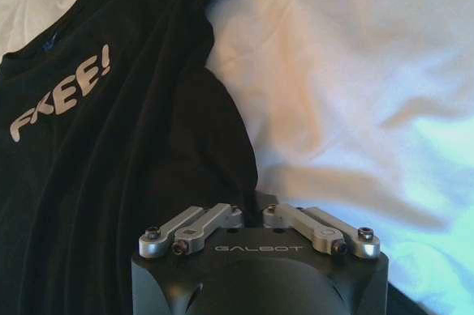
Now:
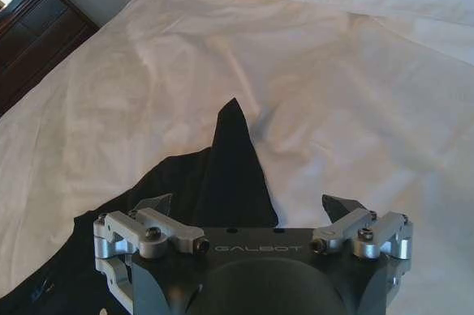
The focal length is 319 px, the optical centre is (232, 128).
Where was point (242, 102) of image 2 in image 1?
out of view
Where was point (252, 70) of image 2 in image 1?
out of view
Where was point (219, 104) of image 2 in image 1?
out of view
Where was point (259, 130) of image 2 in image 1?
out of view
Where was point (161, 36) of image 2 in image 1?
out of view
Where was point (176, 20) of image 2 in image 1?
out of view
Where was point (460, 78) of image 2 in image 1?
out of view
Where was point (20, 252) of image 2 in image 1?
[30, 17]
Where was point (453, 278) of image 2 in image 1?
out of view
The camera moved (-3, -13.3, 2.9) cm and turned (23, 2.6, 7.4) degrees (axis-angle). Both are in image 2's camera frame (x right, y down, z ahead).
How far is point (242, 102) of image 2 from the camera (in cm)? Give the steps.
Same point in image 1: out of view, so can't triangulate
Depth by eye ≈ 46.0 cm
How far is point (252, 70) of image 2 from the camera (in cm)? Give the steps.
Same point in image 1: out of view, so can't triangulate
Depth by eye ≈ 49.1 cm
